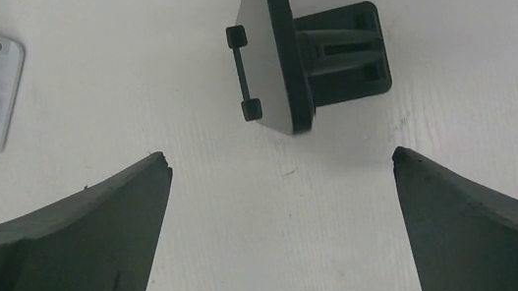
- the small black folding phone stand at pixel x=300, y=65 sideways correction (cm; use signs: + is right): 0.7
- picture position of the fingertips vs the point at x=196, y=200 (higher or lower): higher
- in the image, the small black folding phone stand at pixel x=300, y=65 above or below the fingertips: above
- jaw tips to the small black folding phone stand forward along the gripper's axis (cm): 2.3
